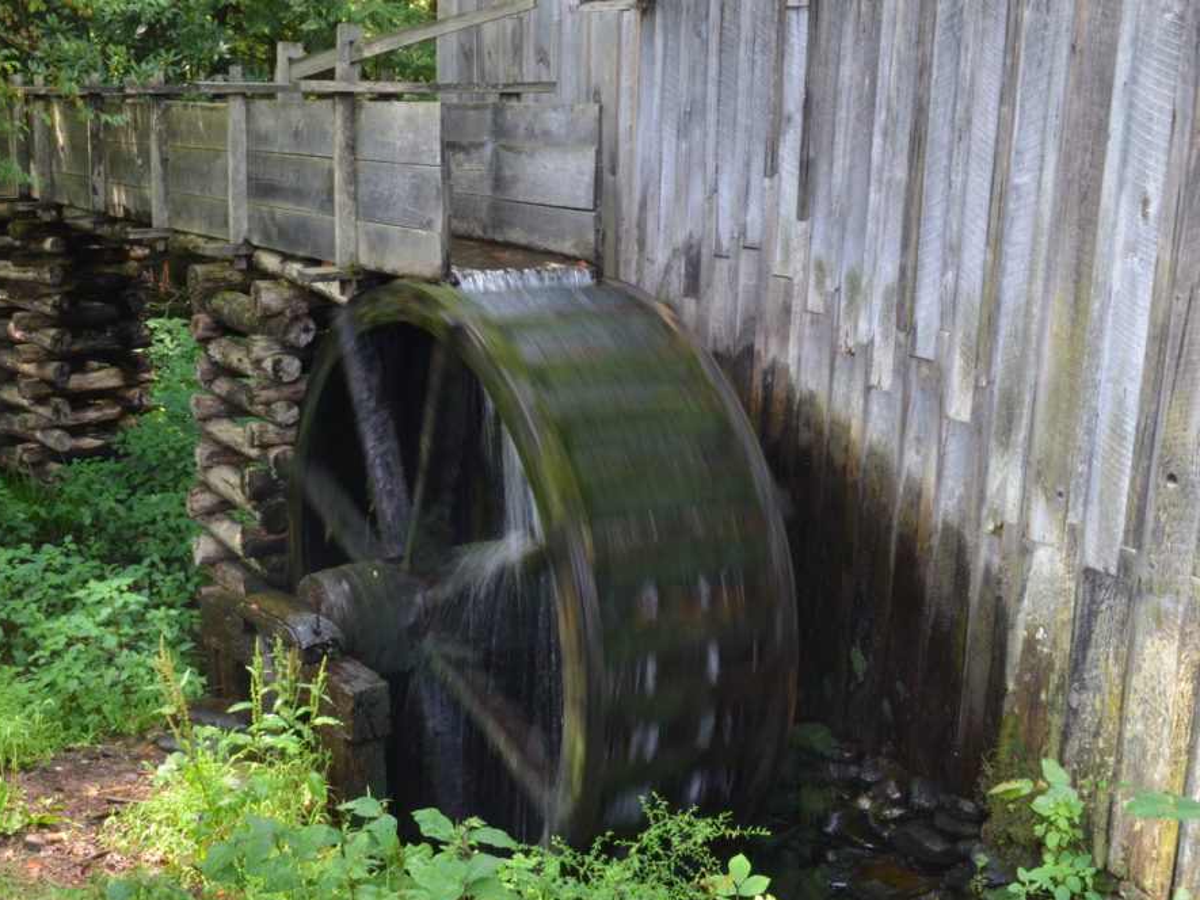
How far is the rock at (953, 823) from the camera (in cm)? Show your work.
Opposite edges: (933, 817), (979, 835)
True span ≈ 15.8 cm
Span in the image = √((979 - 933)² + (835 - 817)²) = 49 px
Focal length ≈ 1340 px
Distance = focal length × true span / span in the image = 1340 × 15.8 / 49 = 432.1 cm
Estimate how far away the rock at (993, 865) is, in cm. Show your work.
Opposite edges: (974, 867), (1015, 867)
True span ≈ 12.5 cm
Span in the image = 1015 - 974 = 41 px
Distance = focal length × true span / span in the image = 1340 × 12.5 / 41 = 408.5 cm
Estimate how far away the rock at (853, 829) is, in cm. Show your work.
Opposite edges: (821, 821), (885, 842)
True span ≈ 23.2 cm
Span in the image = √((885 - 821)² + (842 - 821)²) = 67 px
Distance = focal length × true span / span in the image = 1340 × 23.2 / 67 = 464.0 cm
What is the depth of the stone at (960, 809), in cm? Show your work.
Opposite edges: (941, 802), (985, 816)
True span ≈ 14.7 cm
Span in the image = √((985 - 941)² + (816 - 802)²) = 46 px
Distance = focal length × true span / span in the image = 1340 × 14.7 / 46 = 428.2 cm
